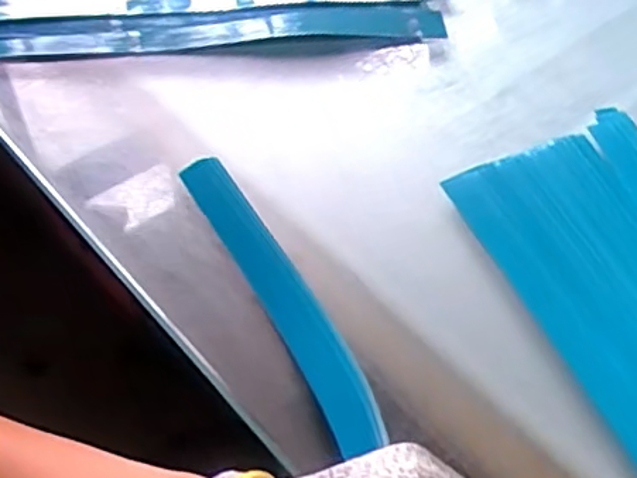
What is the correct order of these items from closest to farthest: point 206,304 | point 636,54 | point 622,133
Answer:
point 206,304
point 622,133
point 636,54

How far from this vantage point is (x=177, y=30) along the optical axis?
554 millimetres

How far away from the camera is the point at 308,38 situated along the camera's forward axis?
55.8 cm

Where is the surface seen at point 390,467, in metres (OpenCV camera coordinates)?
(0.022, 0.070, 0.248)

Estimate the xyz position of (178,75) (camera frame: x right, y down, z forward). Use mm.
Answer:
(-91, -107, 529)

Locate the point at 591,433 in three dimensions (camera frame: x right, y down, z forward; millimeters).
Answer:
(129, 92, 381)

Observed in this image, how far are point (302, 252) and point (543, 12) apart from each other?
0.939 ft

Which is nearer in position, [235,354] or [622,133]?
[235,354]

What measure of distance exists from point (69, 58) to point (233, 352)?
0.277 meters

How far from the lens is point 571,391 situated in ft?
1.286

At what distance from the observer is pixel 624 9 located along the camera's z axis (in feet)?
1.946

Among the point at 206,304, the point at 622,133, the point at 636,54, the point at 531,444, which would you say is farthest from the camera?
the point at 636,54

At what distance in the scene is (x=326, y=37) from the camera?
0.555 meters

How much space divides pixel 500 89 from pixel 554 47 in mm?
63

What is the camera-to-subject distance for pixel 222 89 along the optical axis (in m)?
0.516

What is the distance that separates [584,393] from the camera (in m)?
0.390

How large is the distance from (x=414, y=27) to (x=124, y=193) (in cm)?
23.0

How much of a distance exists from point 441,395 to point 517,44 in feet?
0.952

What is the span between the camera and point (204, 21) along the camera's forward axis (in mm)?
571

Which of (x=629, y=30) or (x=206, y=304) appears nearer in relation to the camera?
(x=206, y=304)

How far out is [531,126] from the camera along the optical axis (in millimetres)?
508

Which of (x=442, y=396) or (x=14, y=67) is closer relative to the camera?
(x=442, y=396)
